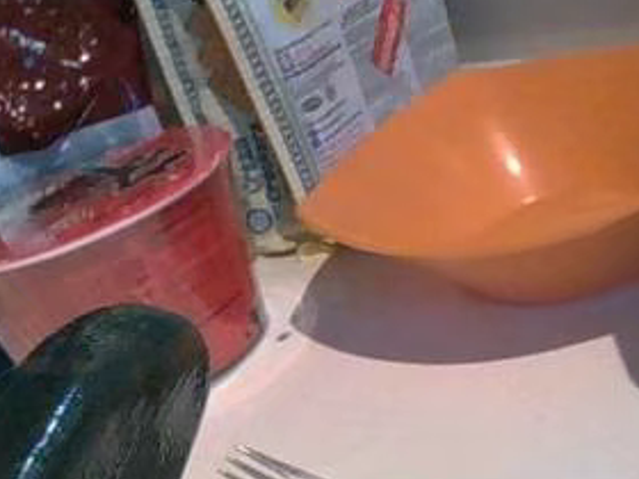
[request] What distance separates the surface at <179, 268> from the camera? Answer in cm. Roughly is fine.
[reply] 36 cm
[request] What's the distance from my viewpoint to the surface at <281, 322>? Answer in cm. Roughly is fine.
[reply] 40 cm
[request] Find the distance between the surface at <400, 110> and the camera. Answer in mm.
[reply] 433 mm
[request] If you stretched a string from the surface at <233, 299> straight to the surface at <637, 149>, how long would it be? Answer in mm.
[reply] 181 mm
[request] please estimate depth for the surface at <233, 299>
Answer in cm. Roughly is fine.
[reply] 38 cm
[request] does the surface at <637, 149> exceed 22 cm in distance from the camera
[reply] yes
